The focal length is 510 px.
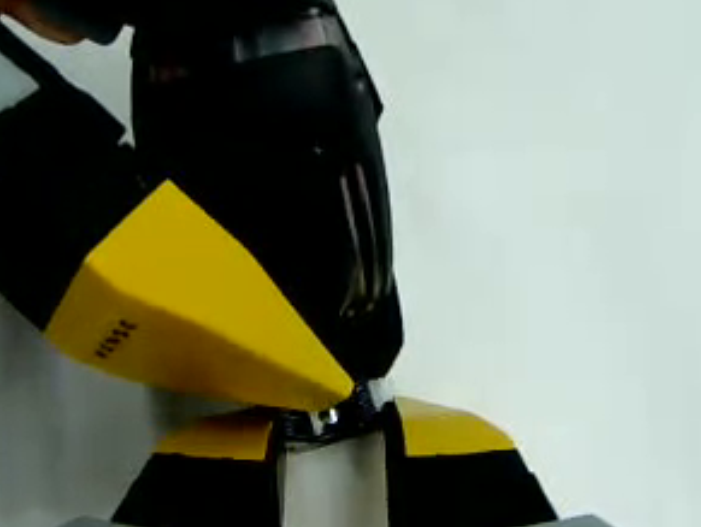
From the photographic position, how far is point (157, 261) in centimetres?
6.5

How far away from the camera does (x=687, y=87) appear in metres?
0.18

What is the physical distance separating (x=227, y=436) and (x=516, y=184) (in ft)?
0.40

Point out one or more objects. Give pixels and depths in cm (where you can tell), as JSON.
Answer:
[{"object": "small metal blade hook", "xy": [338, 417]}, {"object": "black backpack", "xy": [290, 140], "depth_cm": 7.9}]

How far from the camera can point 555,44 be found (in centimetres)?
19.5

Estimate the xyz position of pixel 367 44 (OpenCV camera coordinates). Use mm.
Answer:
(8, -89, 195)

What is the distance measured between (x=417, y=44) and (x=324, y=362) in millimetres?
157

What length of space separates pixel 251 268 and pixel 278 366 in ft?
0.05

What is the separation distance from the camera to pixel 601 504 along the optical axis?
0.387ft

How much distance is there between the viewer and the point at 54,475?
0.402ft

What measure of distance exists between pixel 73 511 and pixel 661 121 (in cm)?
24.6

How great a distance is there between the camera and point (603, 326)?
14.1cm

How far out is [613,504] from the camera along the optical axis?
0.12 meters

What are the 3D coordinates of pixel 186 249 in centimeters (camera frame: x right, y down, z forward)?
(-2.3, -0.2, 6.9)

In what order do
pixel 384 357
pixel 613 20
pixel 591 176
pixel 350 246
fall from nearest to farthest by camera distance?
pixel 350 246 < pixel 384 357 < pixel 591 176 < pixel 613 20

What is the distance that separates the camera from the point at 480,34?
19.7 cm

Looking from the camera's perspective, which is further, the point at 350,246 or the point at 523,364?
the point at 523,364
